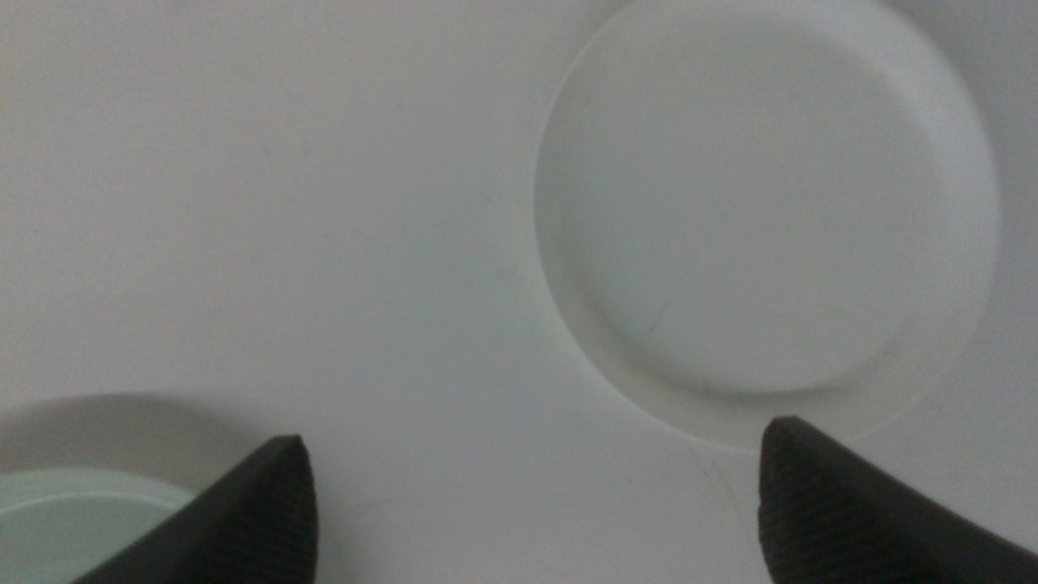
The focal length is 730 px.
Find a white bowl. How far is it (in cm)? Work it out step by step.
Pixel: (764, 211)
Endpoints: (534, 225), (998, 225)
Span in the image = 998 - 534 = 464 px
True span ≈ 19.1 cm
Distance = focal length · true span / span in the image = 730 · 19.1 / 464 = 30.0 cm
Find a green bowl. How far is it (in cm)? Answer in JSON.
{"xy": [81, 518], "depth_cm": 25.5}
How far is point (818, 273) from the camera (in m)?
0.29
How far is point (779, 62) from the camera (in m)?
0.30
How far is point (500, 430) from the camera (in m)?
0.28
